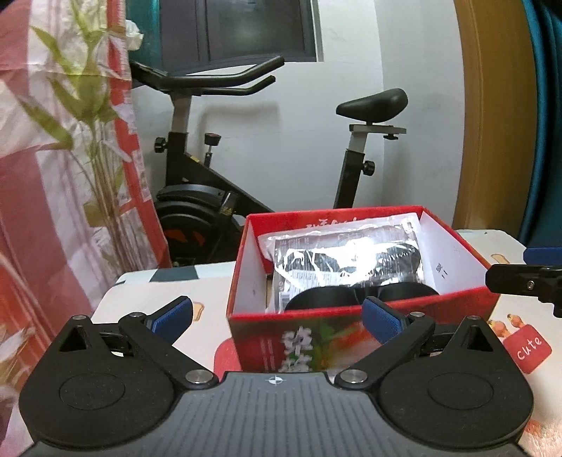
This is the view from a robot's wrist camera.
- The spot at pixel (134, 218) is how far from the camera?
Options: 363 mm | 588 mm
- 588 mm
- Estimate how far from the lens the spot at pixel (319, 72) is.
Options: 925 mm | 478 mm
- 925 mm
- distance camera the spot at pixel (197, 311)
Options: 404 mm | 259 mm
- 404 mm
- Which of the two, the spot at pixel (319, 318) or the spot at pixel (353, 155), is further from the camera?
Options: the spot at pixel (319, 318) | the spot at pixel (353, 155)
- the spot at pixel (353, 155)
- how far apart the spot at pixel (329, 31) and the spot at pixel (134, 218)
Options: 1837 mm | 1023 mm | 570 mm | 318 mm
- 1023 mm
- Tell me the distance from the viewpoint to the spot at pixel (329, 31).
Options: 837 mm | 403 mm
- 837 mm
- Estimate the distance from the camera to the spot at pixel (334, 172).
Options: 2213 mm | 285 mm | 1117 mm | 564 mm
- 1117 mm
